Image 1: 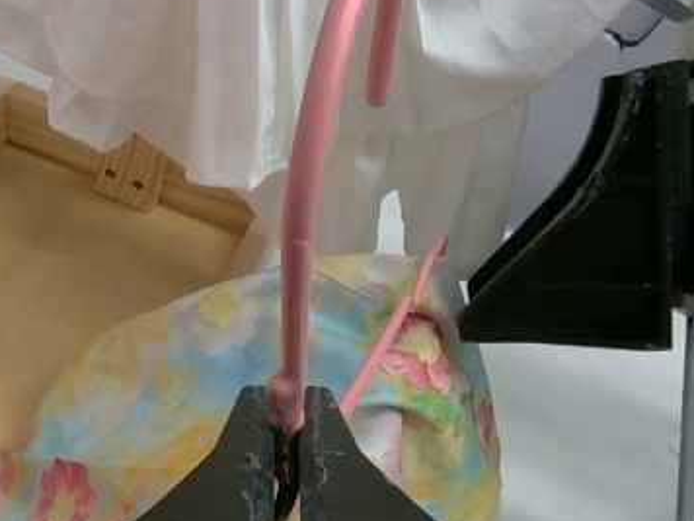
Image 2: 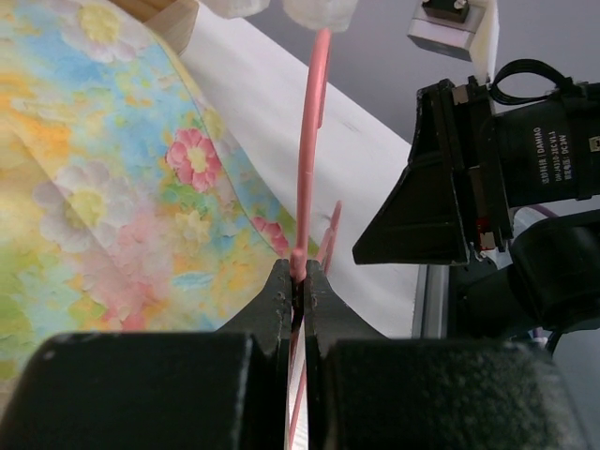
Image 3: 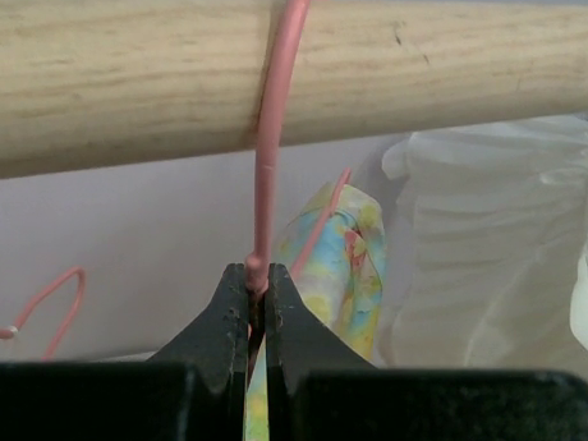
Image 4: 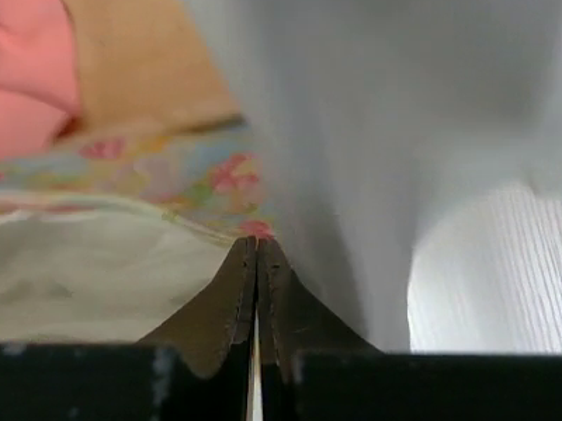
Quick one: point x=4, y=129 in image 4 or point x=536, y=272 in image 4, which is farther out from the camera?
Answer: Point x=4, y=129 in image 4 is further.
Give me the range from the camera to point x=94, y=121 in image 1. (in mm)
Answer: It's 416 millimeters away.
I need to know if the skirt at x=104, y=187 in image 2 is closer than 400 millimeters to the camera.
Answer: Yes.
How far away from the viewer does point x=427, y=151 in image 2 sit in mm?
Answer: Point x=427, y=151 in image 2 sits about 200 millimeters away.
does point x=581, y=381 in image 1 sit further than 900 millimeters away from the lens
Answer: No.
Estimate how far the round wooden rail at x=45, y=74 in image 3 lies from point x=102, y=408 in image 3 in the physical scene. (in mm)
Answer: Straight line: 52 millimeters.
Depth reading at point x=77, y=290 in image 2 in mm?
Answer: It's about 188 millimeters away.
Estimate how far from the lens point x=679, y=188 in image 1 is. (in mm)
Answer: 281 millimeters or so.
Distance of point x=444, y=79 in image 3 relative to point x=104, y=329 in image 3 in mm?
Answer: My estimate is 604 millimeters.
